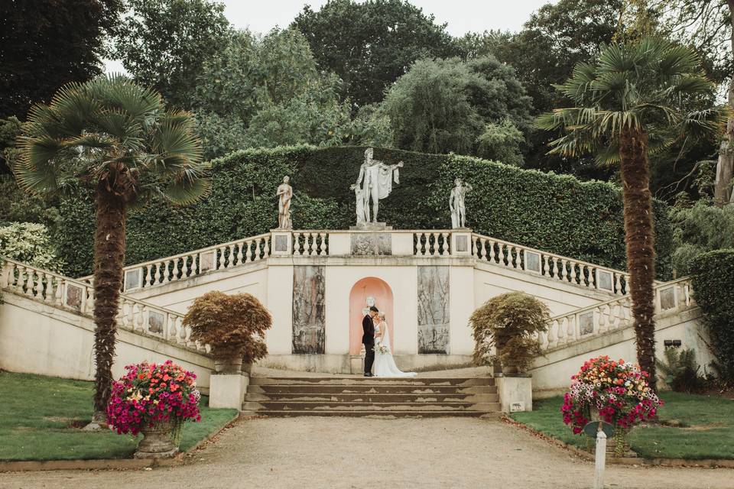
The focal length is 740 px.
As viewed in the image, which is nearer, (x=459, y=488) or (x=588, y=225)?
(x=459, y=488)

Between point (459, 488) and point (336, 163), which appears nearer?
point (459, 488)

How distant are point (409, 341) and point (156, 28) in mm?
25149

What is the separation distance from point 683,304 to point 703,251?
385 cm

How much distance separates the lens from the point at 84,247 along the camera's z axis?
24.6 m

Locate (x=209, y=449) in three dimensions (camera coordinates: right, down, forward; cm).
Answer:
(-249, 325, 1170)

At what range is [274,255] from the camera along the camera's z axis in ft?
69.8

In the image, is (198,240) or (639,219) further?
(198,240)

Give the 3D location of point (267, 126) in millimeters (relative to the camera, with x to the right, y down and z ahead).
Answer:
(-4305, -5096, 31875)

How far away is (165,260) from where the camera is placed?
2122 centimetres

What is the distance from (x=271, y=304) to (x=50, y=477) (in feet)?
37.6

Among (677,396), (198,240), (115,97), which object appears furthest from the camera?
(198,240)

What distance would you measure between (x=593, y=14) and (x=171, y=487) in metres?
35.5

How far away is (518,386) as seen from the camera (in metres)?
15.5

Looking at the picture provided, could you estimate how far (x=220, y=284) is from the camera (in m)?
21.4

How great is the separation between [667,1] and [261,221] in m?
15.5

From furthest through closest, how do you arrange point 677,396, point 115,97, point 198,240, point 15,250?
1. point 198,240
2. point 15,250
3. point 677,396
4. point 115,97

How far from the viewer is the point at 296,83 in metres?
36.3

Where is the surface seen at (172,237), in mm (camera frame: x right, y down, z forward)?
(-6638, -248, 25203)

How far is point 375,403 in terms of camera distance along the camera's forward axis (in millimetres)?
15852

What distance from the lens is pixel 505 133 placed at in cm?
3344

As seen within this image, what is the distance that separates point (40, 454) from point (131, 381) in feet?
5.24

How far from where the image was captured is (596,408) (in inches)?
426
